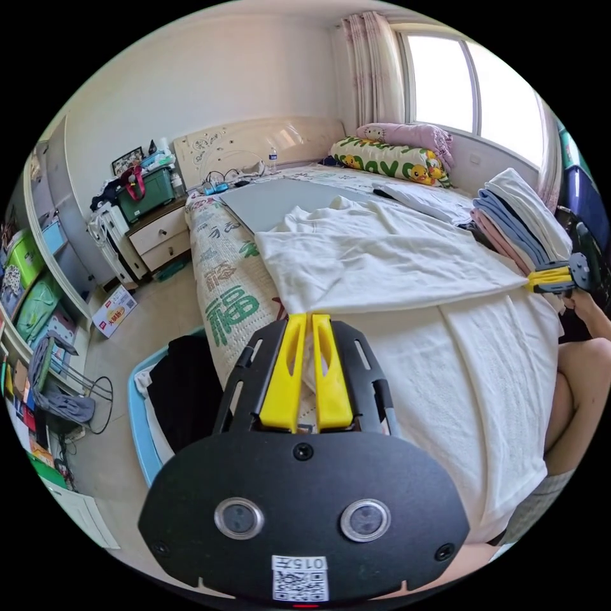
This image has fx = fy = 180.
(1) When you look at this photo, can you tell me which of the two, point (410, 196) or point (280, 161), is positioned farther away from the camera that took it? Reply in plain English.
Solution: Point (280, 161) is the more distant one.
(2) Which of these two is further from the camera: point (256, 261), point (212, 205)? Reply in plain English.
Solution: point (212, 205)
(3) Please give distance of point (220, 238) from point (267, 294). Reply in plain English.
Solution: My estimate is 338 mm.
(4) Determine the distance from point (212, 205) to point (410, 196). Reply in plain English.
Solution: Estimated: 927 mm.
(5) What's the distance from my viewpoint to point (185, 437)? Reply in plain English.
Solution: Estimated at 275 mm.
